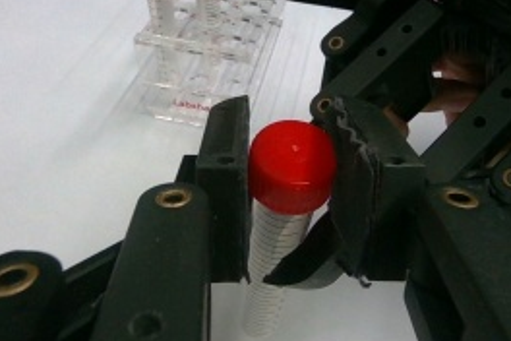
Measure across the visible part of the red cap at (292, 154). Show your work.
True size: about 2.1 cm
Opposite edges: (292, 121), (292, 214)
Size in pixels = 214 - 121 = 93 px
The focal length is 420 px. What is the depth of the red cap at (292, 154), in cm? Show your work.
Depth = focal length * true size / size in pixels = 420 * 2.1 / 93 = 9.5 cm
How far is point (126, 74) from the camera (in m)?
0.36
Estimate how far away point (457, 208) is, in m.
0.07
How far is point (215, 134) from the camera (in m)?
0.09
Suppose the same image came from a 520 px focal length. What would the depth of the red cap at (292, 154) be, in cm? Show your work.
Depth = focal length * true size / size in pixels = 520 * 2.1 / 93 = 11.7 cm
